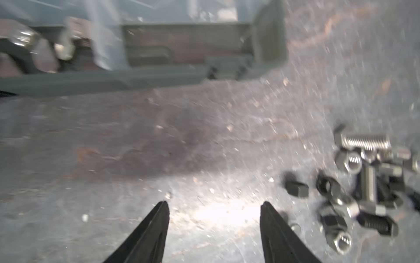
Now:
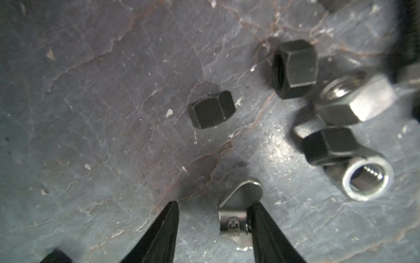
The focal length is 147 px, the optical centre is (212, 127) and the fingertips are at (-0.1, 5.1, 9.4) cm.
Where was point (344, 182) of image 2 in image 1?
[335, 242]
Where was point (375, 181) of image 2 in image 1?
[346, 245]
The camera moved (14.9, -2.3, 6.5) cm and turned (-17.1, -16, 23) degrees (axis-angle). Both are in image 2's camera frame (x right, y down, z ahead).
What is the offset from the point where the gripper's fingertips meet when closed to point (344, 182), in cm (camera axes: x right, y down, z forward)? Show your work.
In image 1: (335, 242)
Lens distortion: small
With the camera's turn undone = (335, 242) rotated by (17.1, 16, -23) degrees = (438, 139)
Parallax in x = 438 − 344 = 94 px
Pixels from centre = 438 − 212 = 226 px
Depth = (focal length × move right − pixels from centre × move ahead) / parallax = (147 × 14.9 − 226 × 6.5) / 94 = (2190.3 − 1469) / 94 = 721.3 / 94 = 7.7 cm
Right of the camera ≈ 6.9 cm
Down from the camera ≈ 2.7 cm
Offset = (right, down, depth) − fingertips = (6.9, 2.7, 7.7) − (-0.1, 5.1, 9.4) = (7.0, -2.4, -1.7) cm
Between the fingers? no
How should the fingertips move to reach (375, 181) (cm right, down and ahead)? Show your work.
In image 1: (346, 245)
Lens distortion: small
With the camera's turn undone = (346, 245) rotated by (17.1, 16, -23) degrees = (458, 138)
Parallax in x = 458 − 375 = 83 px
Pixels from centre = 458 − 212 = 246 px
Depth = (focal length × move right − pixels from centre × move ahead) / parallax = (147 × 14.9 − 246 × 6.5) / 83 = (2190.3 − 1599) / 83 = 591.3 / 83 = 7.1 cm
Right of the camera = (x − centre x) × depth / focal length = (375 − 212) × 7.1 / 147 = 7.9 cm
Down from the camera = (y − centre y) × depth / focal length = (181 − 127) × 7.1 / 147 = 2.6 cm
Offset = (right, down, depth) − fingertips = (7.9, 2.6, 7.1) − (-0.1, 5.1, 9.4) = (8.0, -2.5, -2.3) cm
Between the fingers? no
